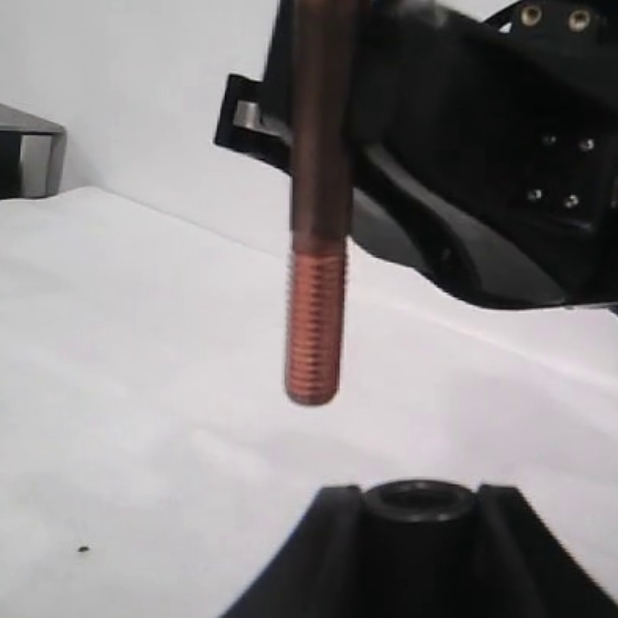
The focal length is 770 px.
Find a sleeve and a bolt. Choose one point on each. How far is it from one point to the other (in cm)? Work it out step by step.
Sleeve: pixel (415, 615), depth ≈ 9.8 cm
Bolt: pixel (316, 224), depth ≈ 11.4 cm
Difference in the image plane ≈ 5.3 cm
Depth difference = 11.4 − 9.8 = 1.6 cm
Distance = √(difference in the image plane² + depth difference²) = √(5.3² + 1.6²) = 5.5 cm
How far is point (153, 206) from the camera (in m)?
0.83
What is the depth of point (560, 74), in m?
0.14
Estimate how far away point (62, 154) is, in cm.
83.3
